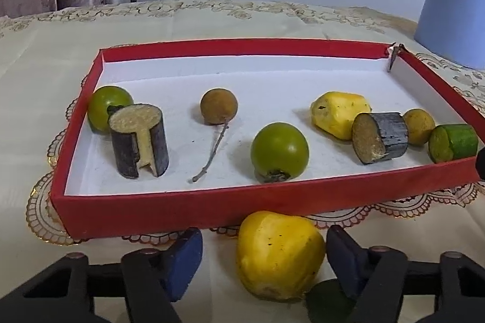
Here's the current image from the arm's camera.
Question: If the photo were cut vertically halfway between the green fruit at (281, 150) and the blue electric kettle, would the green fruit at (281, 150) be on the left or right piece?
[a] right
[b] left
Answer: b

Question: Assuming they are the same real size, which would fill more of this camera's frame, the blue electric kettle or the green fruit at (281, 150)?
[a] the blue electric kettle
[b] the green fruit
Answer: b

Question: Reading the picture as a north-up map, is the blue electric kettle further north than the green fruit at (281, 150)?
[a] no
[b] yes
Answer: b

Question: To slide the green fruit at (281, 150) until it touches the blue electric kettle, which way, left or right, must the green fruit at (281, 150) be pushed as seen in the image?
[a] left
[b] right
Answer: b

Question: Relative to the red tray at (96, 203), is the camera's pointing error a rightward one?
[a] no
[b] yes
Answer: b

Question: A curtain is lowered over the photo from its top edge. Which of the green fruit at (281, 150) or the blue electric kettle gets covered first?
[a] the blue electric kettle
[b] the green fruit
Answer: a

